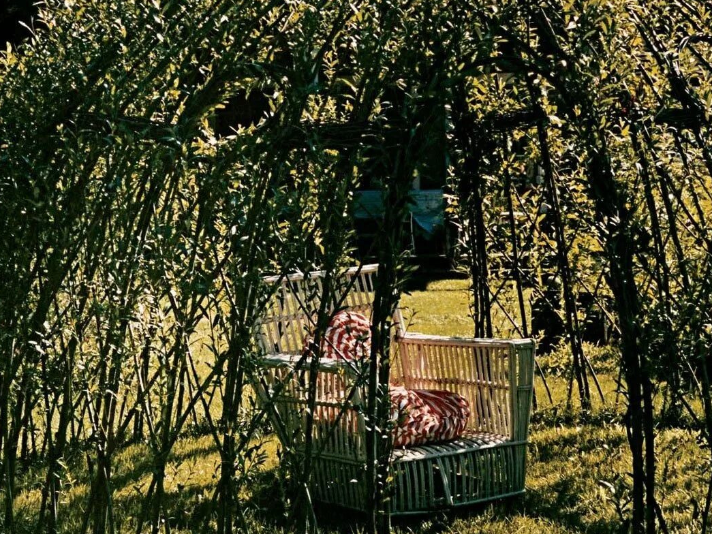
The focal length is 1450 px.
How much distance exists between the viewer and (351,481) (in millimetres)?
7299

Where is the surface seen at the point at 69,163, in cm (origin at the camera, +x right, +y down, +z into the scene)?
(-132, -47, 658)

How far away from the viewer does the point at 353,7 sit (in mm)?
6111

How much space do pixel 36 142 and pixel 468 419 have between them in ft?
9.89

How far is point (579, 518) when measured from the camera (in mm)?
7834

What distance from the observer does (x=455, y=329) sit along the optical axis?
1434 centimetres

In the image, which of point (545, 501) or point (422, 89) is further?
point (545, 501)

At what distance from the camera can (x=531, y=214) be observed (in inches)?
381

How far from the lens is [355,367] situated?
21.3ft

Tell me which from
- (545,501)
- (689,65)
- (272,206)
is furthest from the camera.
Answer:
(545,501)

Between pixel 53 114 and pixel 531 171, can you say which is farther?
pixel 531 171

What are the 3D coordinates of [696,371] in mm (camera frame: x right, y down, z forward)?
(1455, 445, 6350)

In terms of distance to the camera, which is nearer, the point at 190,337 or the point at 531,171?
the point at 190,337

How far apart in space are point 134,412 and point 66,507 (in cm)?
165

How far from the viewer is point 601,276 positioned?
7.82 meters

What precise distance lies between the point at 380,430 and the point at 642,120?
1781 mm

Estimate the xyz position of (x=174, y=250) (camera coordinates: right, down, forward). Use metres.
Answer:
(-0.75, -0.07, 5.94)

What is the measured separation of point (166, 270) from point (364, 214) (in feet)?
2.84

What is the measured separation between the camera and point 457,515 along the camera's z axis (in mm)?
7923

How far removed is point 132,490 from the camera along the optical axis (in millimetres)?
8340

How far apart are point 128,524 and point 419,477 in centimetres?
156

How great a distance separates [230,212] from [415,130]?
32.0 inches

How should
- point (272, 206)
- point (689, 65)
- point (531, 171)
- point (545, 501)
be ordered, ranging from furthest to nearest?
point (531, 171), point (545, 501), point (689, 65), point (272, 206)
